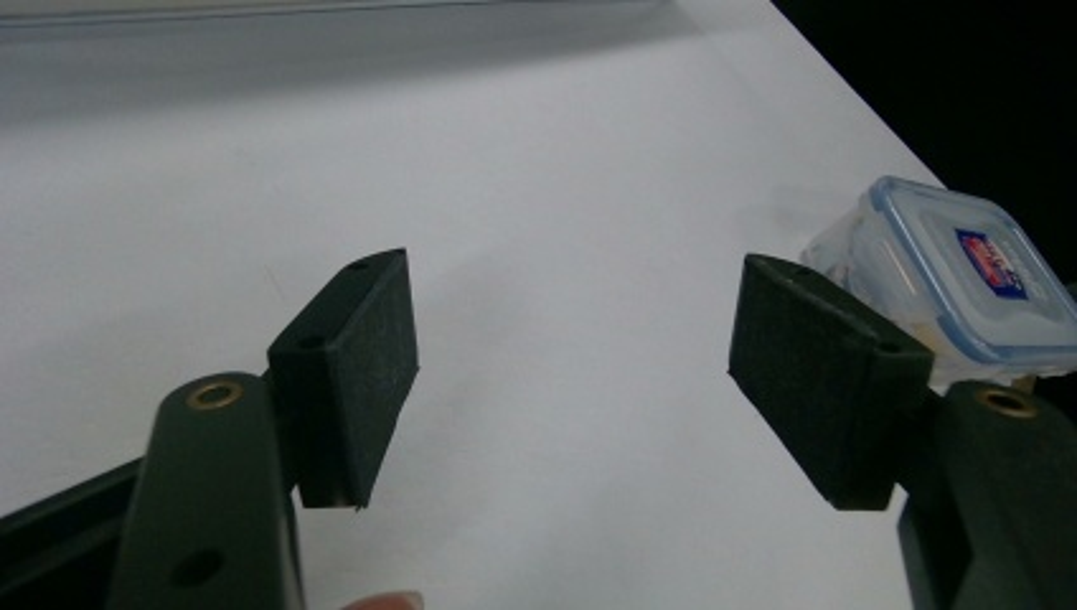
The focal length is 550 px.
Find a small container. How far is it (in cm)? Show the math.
Position in the image: (948, 270)
Edges: (861, 197), (1049, 374)
Span in pixels = √((1049 − 861)² + (374 − 197)²) = 258 px
Real span ≈ 11.0 cm
Distance from the camera = focal length × real span ÷ span in pixels = 550 × 11.0 ÷ 258 = 23.4 cm
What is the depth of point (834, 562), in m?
0.193
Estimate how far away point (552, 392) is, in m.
0.176
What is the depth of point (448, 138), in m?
0.213
